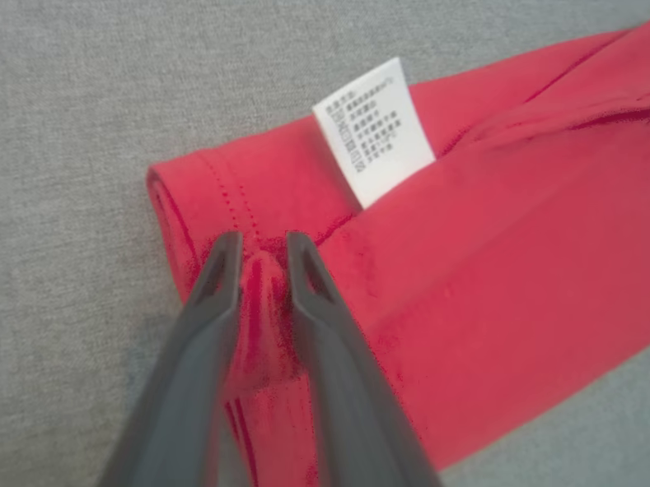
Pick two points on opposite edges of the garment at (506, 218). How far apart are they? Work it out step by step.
Actual span ≈ 11.9 cm
Opposite edges: (461, 74), (563, 399)
Span in pixels = √((563 − 461)² + (399 − 74)²) = 341 px
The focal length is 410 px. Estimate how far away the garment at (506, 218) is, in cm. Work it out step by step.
Depth = focal length × actual span / span in pixels = 410 × 11.9 / 341 = 14.3 cm
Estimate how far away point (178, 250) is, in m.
0.10
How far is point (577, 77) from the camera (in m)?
0.16
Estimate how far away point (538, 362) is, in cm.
13.5
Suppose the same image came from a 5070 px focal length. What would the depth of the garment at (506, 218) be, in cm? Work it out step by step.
Depth = focal length × actual span / span in pixels = 5070 × 11.9 / 341 = 176.9 cm
